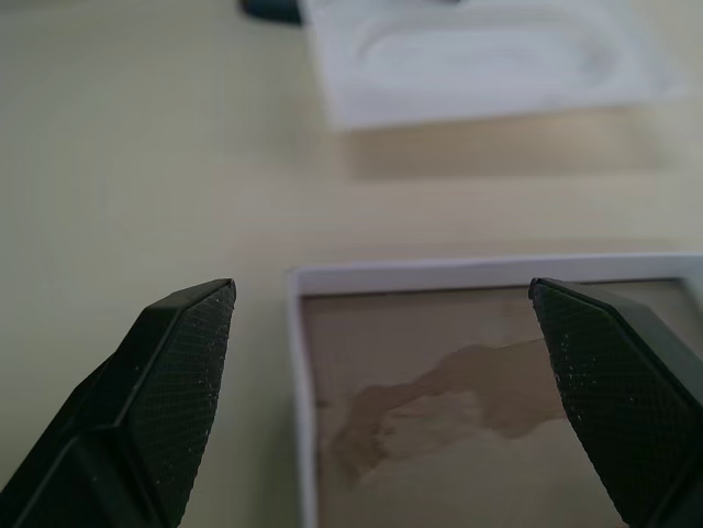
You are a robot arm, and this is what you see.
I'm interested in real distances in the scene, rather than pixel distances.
The distance of the spot at pixel 467,435 from the spot at pixel 650,391 is about 9.0 centimeters.
The depth at the spot at pixel 202,431 is 7.8 centimeters.
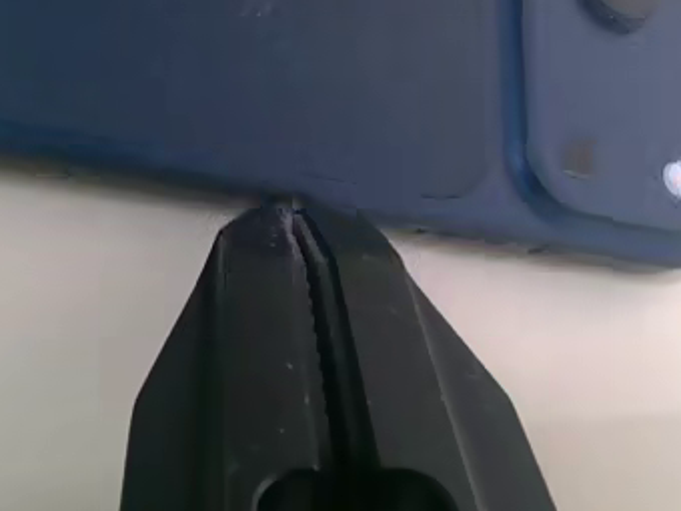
The distance of the spot at pixel 69,233 from the spot at pixel 505,197 is about 6.3 centimeters.
The depth at the spot at pixel 255,171 is 10.2 centimeters.
